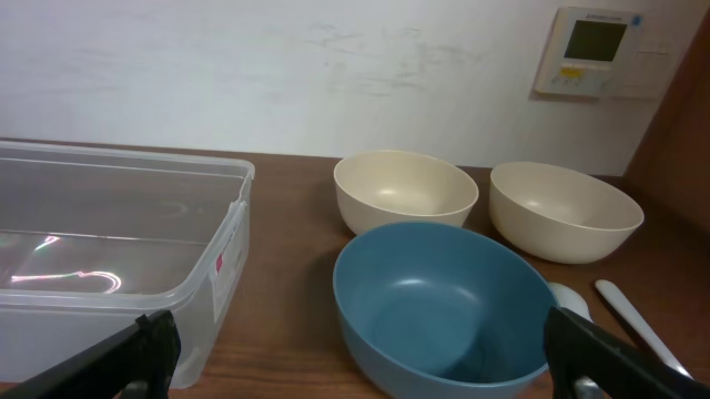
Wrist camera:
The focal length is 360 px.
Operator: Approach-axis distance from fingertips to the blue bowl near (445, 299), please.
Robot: 19.1 cm
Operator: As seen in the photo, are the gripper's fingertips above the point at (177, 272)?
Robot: no
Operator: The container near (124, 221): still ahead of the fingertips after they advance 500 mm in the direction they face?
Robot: no
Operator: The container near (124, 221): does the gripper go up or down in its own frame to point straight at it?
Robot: down
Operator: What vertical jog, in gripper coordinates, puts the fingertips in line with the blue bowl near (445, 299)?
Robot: down 15.1 cm
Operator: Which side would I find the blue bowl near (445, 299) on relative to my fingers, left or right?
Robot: right
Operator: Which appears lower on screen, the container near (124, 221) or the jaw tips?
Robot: the jaw tips
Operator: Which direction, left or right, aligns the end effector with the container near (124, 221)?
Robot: left
